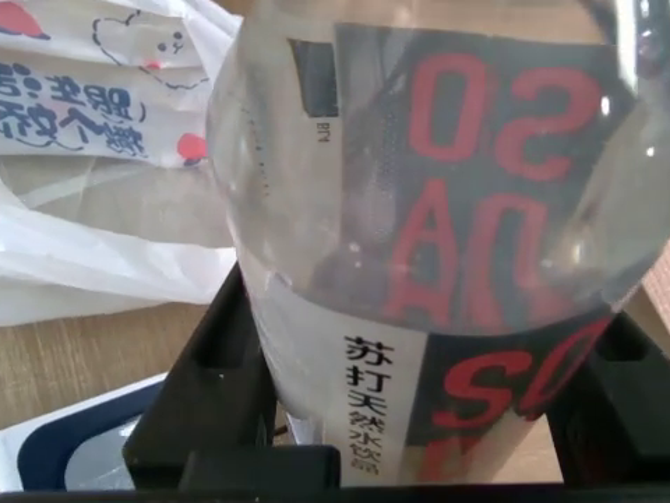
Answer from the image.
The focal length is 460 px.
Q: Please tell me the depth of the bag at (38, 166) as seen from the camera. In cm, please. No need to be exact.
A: Somewhere near 26 centimetres.
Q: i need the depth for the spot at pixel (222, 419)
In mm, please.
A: Somewhere near 71 millimetres.
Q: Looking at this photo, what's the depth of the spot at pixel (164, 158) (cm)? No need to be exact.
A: Its depth is about 31 centimetres.
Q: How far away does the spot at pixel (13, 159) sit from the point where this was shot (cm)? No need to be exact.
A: The spot at pixel (13, 159) sits about 25 centimetres away.
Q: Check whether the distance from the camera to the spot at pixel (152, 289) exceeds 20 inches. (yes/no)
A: No
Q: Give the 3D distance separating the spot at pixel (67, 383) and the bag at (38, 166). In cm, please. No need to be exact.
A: Approximately 12 centimetres.
